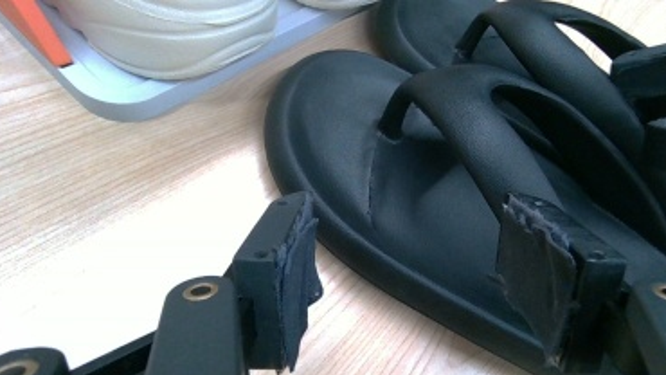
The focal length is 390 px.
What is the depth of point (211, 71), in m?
0.175
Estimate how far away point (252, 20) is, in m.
0.166
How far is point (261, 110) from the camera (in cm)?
19.6
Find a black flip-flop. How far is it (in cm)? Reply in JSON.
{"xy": [409, 170], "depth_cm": 19.0}
